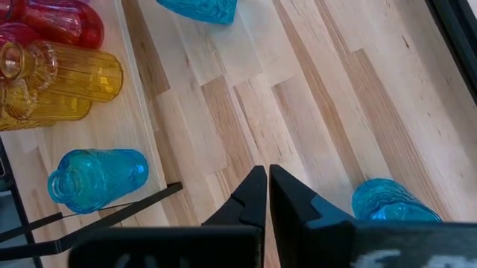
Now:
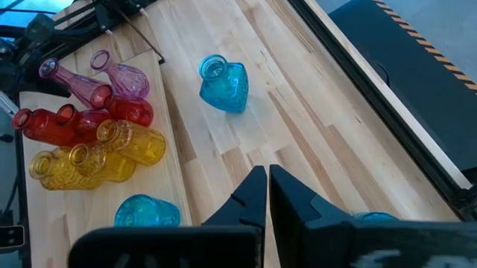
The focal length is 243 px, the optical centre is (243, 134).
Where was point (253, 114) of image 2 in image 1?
[244, 27]
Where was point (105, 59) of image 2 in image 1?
out of view
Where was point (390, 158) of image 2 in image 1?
[442, 107]
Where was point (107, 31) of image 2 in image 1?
out of view
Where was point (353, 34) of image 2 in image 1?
out of view
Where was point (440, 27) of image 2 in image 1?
out of view
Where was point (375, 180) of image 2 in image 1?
[410, 137]
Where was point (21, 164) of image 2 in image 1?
out of view
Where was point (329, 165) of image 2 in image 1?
[347, 111]
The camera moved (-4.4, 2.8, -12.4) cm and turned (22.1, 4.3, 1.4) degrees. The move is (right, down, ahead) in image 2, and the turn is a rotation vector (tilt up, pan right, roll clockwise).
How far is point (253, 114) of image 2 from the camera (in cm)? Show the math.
Same point in image 1: (244, 27)
Lens distortion: small
Corrected for the turn = (244, 27) rotated by (-22.1, -4.3, -1.4) degrees = (225, 127)
Shift in x = 225 - 253 = -28 px
Pixels from centre = 225 - 243 = -18 px
Depth = (focal length × move right - pixels from centre × move ahead) / shift = (243 × (-4.4) - (-18) × (-12.4)) / (-28) = (-1069.2 - 223.2) / (-28) = -1292.4 / (-28) = 46.2 cm
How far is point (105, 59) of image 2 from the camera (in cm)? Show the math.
Same point in image 1: out of view, so can't triangulate
Depth by eye ≈ 39.5 cm
